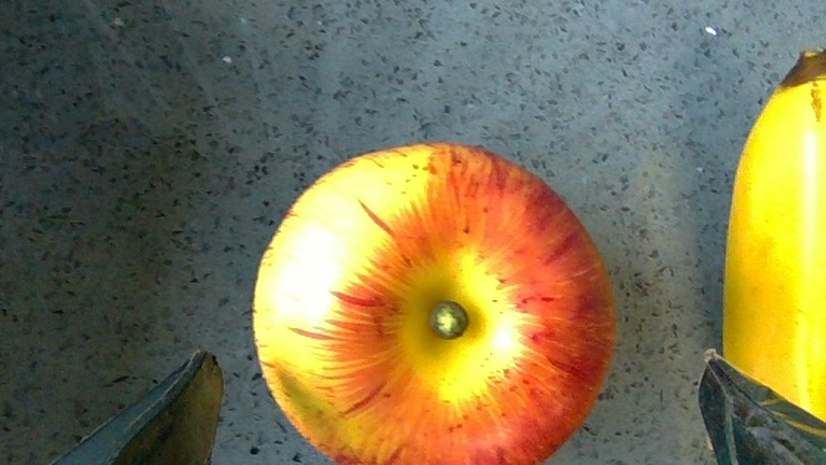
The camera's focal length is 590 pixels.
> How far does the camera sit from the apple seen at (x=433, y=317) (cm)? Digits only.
11
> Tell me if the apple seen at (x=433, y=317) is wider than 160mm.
no
